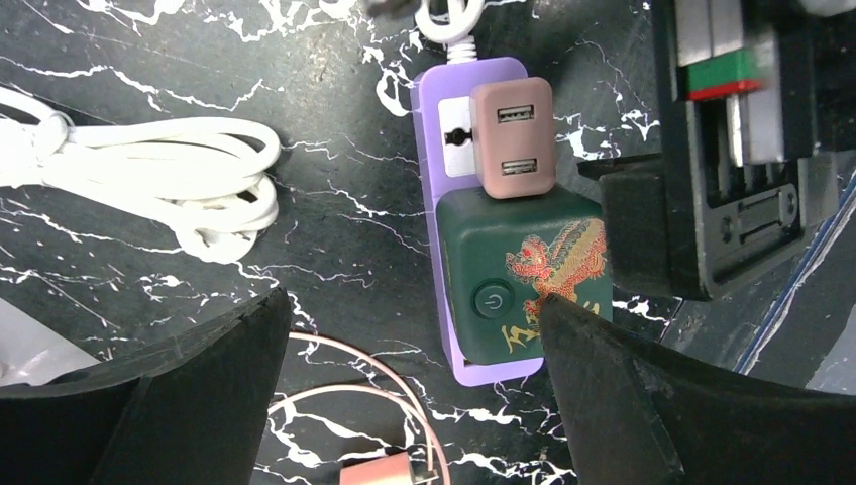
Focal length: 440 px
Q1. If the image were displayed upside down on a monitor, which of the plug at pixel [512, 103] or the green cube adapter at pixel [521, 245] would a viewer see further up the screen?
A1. the green cube adapter

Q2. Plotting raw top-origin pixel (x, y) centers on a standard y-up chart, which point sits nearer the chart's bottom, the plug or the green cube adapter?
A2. the plug

